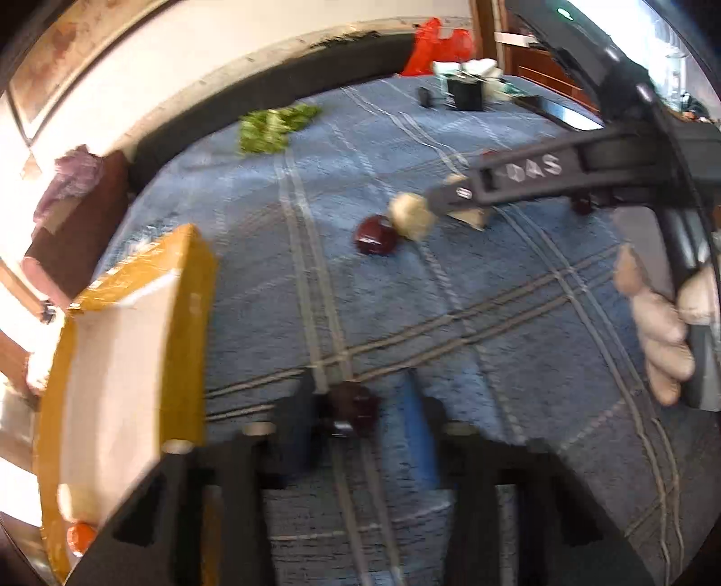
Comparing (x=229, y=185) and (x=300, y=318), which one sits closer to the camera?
(x=300, y=318)

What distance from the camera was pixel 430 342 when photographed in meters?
0.14

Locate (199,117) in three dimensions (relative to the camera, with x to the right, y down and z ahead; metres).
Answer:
(-0.829, -0.965, 1.017)

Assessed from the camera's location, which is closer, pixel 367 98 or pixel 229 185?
pixel 229 185

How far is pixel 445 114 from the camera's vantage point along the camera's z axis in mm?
273

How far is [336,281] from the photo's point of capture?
0.571ft

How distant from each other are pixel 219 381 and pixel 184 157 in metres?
0.55

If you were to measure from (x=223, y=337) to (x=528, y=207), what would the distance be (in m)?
0.24

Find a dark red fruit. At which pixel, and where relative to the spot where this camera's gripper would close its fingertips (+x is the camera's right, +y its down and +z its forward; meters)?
(354, 408), offset (-0.002, 0.007, -0.024)

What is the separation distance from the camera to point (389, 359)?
5.39 inches

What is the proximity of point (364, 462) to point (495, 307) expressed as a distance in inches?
4.11

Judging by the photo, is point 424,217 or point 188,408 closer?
point 188,408

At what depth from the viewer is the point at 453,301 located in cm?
14.8

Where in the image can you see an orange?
(78,537)

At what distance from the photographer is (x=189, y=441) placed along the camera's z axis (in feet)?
0.36

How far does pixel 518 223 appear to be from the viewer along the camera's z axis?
17.0 cm

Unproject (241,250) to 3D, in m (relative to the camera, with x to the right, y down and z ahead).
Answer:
(-0.099, -0.044, 0.216)

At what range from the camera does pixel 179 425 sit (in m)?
0.11

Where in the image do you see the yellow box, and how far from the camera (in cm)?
(198, 324), 16.0 cm

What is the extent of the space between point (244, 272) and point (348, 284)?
87 millimetres
